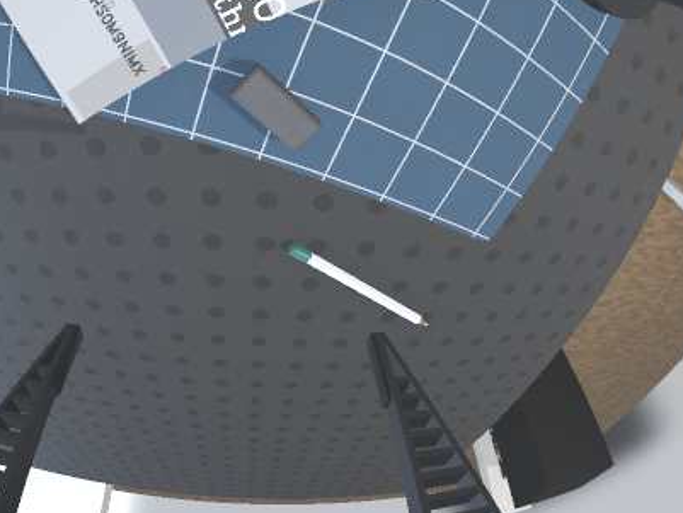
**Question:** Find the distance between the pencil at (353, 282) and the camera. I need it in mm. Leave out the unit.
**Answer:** 277

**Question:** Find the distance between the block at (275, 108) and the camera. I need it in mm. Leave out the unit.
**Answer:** 181

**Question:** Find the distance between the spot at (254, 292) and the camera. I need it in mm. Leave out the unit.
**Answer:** 281

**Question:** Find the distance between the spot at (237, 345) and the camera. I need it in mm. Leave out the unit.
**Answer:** 318

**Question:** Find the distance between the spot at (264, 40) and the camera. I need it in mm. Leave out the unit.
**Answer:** 172

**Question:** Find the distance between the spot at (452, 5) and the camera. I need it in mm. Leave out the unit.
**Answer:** 173

